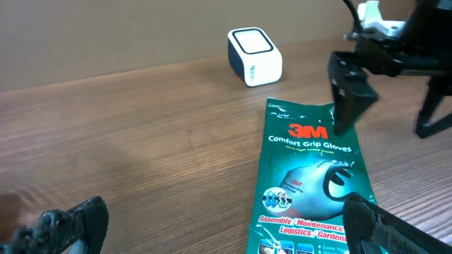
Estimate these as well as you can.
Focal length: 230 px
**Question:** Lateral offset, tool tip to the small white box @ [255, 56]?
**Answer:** Right 5.6 cm.

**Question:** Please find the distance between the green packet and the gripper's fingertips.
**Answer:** 22.8 cm.

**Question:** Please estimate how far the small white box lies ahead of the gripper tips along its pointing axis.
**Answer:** 40.6 cm.

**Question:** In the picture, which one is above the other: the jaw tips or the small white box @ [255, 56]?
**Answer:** The small white box @ [255, 56].

